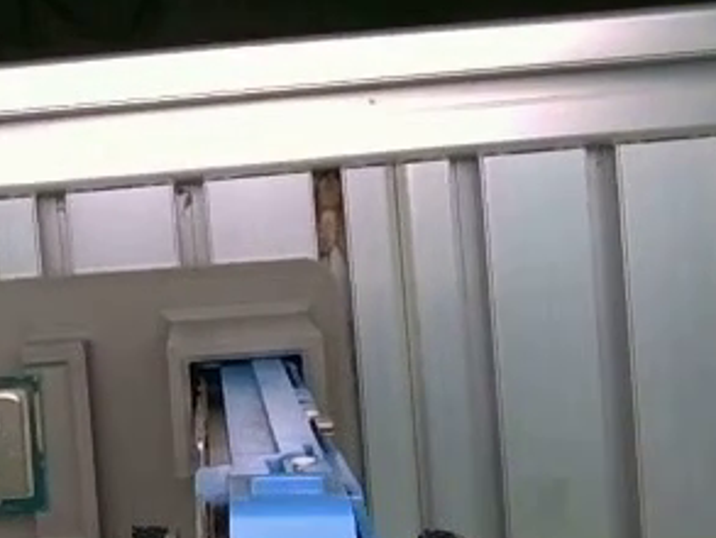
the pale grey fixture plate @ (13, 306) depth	26.3 cm
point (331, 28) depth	109.5 cm
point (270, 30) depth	108.3 cm
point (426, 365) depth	29.1 cm
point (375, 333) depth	28.8 cm
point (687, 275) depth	29.9 cm
